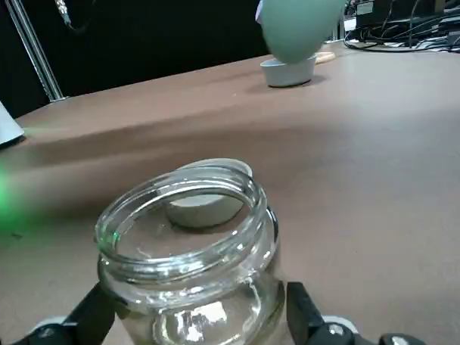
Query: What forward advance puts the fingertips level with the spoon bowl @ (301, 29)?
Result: 247 mm
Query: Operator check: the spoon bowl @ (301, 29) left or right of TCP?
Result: Right
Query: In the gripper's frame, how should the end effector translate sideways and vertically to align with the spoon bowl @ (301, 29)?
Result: 114 mm to the right, then 225 mm up
